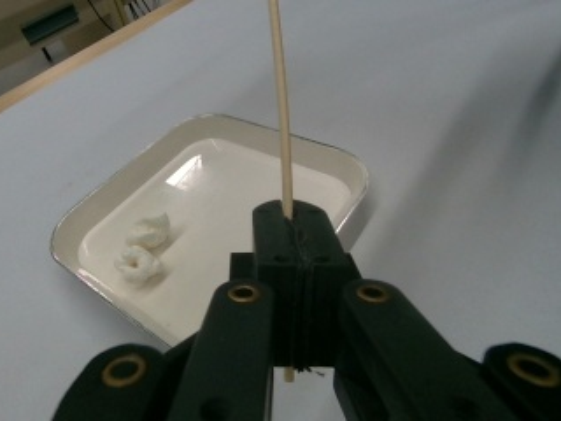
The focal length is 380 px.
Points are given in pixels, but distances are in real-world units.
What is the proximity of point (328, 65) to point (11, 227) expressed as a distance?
289 millimetres

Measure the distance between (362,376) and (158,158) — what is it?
23.3 cm

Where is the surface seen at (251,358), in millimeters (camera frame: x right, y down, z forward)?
(-4, 22, 56)

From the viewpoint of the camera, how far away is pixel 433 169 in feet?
0.798

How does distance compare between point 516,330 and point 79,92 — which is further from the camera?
point 79,92

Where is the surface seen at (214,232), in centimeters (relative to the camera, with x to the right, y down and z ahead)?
(-3.9, 1.3, 22.3)

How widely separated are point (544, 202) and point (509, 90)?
0.115 meters

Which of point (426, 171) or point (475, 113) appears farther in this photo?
point (475, 113)

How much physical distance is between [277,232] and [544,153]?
22.2 cm

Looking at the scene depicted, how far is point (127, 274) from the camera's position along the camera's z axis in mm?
192

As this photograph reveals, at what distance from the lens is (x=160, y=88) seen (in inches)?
14.06

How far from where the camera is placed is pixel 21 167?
11.54 inches

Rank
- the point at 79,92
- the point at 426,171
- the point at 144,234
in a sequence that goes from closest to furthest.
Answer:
the point at 144,234
the point at 426,171
the point at 79,92

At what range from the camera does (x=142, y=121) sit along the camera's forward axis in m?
0.319

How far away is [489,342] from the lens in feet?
0.552

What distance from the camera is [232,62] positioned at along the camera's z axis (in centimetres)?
37.7

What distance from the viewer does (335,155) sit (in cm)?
23.8

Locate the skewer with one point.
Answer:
[281,106]
